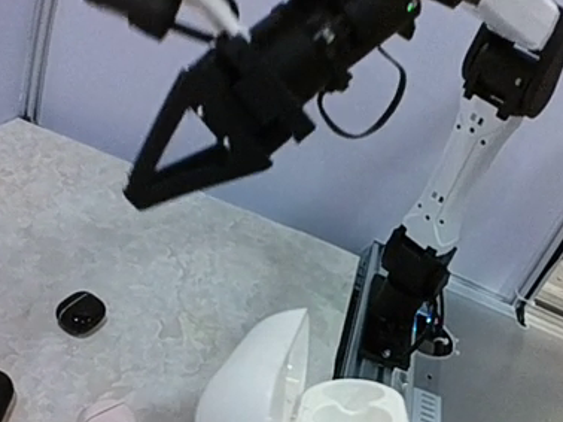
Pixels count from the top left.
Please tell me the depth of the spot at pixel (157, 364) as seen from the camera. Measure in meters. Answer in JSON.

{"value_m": 0.504}

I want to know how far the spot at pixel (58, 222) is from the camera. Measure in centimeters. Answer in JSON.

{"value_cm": 65.9}

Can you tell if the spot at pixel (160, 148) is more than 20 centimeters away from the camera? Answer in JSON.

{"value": true}

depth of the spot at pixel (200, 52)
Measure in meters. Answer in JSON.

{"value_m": 0.827}

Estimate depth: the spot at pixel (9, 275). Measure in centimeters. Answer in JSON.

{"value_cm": 54.3}

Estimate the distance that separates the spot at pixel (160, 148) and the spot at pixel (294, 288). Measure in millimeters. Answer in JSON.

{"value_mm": 458}

